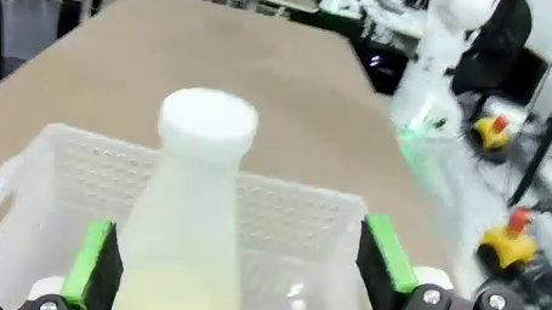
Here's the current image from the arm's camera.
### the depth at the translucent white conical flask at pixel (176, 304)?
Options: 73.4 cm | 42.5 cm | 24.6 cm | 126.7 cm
24.6 cm

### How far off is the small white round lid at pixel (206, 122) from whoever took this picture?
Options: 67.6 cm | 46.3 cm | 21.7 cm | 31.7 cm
21.7 cm

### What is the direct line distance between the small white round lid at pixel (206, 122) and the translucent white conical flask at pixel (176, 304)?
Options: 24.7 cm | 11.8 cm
11.8 cm

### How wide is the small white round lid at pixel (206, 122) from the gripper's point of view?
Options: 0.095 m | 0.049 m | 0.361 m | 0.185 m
0.049 m

